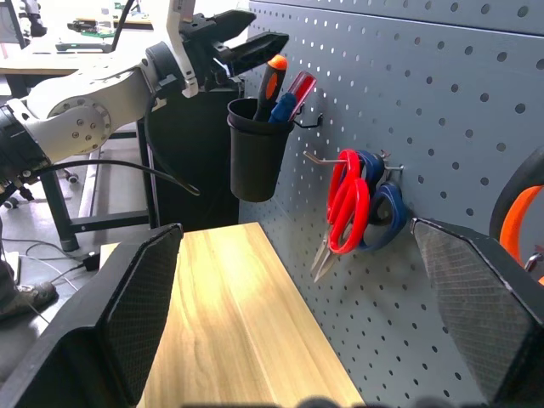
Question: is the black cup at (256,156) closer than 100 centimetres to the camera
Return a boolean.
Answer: True

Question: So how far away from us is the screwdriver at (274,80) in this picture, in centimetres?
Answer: About 36.5 centimetres from the camera.

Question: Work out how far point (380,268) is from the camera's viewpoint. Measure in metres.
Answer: It's 0.321 metres away.

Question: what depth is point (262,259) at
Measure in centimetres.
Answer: 58.3 centimetres.

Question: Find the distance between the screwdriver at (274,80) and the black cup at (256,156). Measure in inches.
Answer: Roughly 3.5 inches in a straight line.

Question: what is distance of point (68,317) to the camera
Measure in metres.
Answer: Point (68,317) sits about 0.062 metres away.

